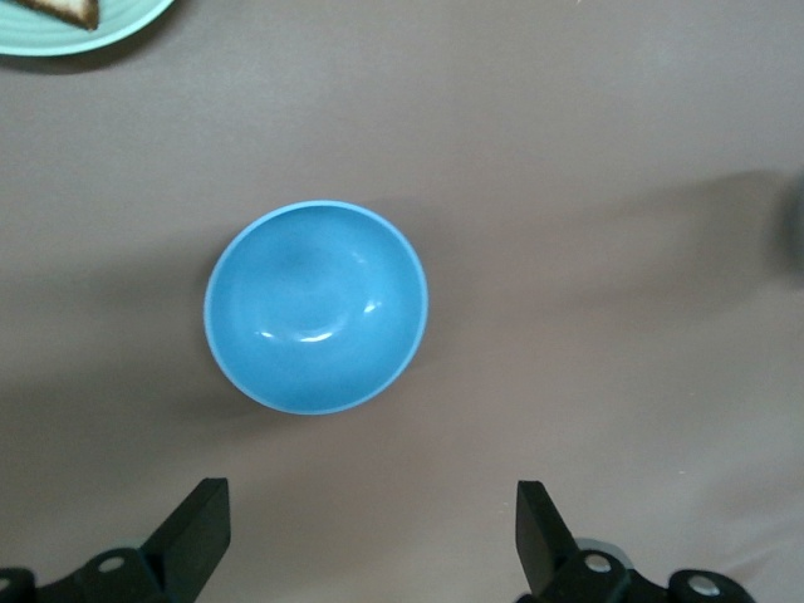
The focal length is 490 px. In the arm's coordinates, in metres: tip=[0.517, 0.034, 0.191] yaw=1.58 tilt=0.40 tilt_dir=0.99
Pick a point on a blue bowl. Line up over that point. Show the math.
Blue bowl: pixel (317, 300)
Spot straight below the gripper: (298, 320)
Error right in the picture ~ 0.014 m
Error up in the picture ~ 0.012 m
Picture right, in the arm's axes = (cos(yaw), sin(yaw)) = (cos(1.58), sin(1.58)) = (-0.009, 1.000)
Picture up, in the arm's axes = (-sin(yaw), cos(yaw)) = (-1.000, -0.009)
Move = error right * picture right + error up * picture up = 0.014 * (-0.009, 1.000) + 0.012 * (-1.000, -0.009) = (-0.012, 0.014) m
Goal = tip + move = (0.517, 0.034) + (-0.012, 0.014) = (0.505, 0.048) m
Distance to move = sqrt((-0.012)**2 + 0.014**2) = 0.018 m
Lined up before moving (within 0.02 m)? 0.018 < 0.02, so yes
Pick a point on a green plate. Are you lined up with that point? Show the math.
Green plate: pixel (29, 32)
Spot straight below the gripper: (298, 320)
Error right in the picture ~ -0.119 m
Error up in the picture ~ 0.171 m
Picture right, in the arm's axes = (cos(yaw), sin(yaw)) = (cos(1.58), sin(1.58)) = (-0.009, 1.000)
Picture up, in the arm's axes = (-sin(yaw), cos(yaw)) = (-1.000, -0.009)
Move = error right * picture right + error up * picture up = -0.119 * (-0.009, 1.000) + 0.171 * (-1.000, -0.009) = (-0.170, -0.121) m
Goal = tip + move = (0.517, 0.034) + (-0.170, -0.121) = (0.347, -0.087) m
Distance to move = sqrt((-0.170)**2 + (-0.121)**2) = 0.209 m
Lined up (within 0.02 m)? 0.209 >= 0.02, so no
